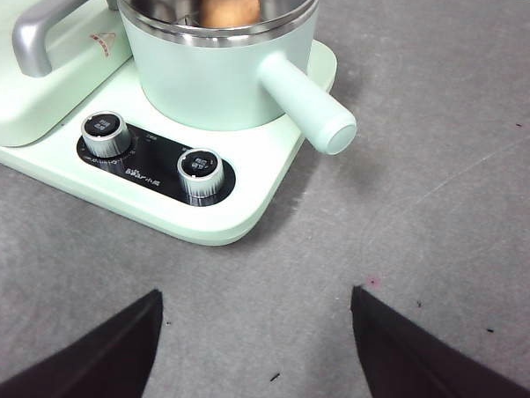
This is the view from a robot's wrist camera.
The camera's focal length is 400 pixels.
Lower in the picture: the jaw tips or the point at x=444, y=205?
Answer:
In the picture, the jaw tips appear lower than the point at x=444, y=205.
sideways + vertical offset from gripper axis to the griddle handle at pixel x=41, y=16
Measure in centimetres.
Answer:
It's 16.4cm to the left and 9.8cm up.
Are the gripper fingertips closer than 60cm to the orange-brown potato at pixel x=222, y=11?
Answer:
Yes.
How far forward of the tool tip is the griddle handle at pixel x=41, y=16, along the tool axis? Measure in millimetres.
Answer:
Roughly 232mm.
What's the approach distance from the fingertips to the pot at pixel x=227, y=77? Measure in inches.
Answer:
Looks like 8.0in.
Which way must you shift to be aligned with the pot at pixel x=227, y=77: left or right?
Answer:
Pretty sure it's left.
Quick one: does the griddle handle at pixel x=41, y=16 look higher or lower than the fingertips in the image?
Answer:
The griddle handle at pixel x=41, y=16 is higher in the image.
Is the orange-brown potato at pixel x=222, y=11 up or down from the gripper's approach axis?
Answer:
Shift up.
